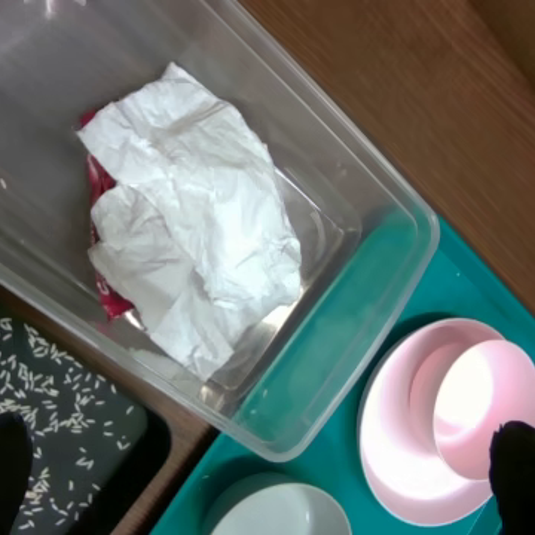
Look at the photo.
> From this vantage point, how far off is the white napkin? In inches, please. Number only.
12.0
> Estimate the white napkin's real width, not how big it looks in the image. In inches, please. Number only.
7.0
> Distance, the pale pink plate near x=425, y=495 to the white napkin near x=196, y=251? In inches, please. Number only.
12.7
